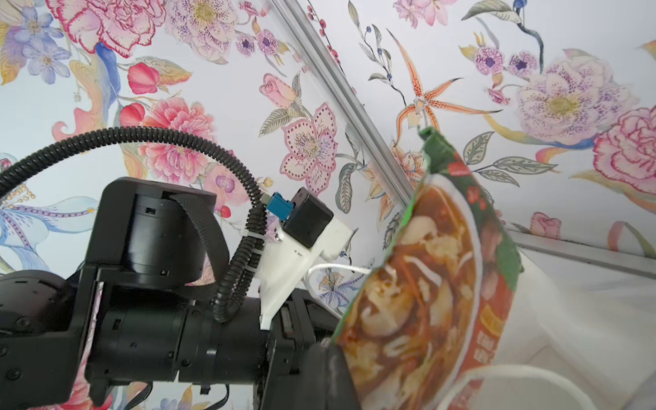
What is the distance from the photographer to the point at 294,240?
231 millimetres

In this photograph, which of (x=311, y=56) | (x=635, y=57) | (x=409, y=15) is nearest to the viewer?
(x=635, y=57)

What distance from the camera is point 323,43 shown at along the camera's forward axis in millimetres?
571

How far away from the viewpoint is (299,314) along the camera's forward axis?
23.6 centimetres

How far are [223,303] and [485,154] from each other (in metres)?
0.478

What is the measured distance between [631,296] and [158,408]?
73.1cm

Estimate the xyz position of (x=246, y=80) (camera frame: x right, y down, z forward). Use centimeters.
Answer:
(-14.9, -21.3, 54.0)

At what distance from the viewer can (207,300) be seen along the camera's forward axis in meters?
0.229

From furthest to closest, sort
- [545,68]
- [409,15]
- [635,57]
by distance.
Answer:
[409,15] > [545,68] > [635,57]

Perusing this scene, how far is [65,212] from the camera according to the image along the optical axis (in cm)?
43.7

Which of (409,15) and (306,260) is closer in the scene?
(306,260)

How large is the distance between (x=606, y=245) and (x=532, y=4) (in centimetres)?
36.6

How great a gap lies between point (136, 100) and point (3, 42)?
15.7 centimetres

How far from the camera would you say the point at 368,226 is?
0.724m

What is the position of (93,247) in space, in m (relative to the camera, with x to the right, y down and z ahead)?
(-0.142, 0.024, 0.183)

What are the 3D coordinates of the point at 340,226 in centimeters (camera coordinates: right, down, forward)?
(0.9, 1.5, 23.8)

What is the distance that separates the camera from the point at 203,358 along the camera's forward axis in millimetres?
211

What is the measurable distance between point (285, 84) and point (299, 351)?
488 mm

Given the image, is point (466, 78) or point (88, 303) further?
point (466, 78)

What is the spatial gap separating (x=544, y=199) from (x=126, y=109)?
0.674 meters

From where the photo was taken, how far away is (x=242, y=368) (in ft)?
0.719

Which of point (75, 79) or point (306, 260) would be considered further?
point (75, 79)

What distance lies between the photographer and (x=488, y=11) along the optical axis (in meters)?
0.355
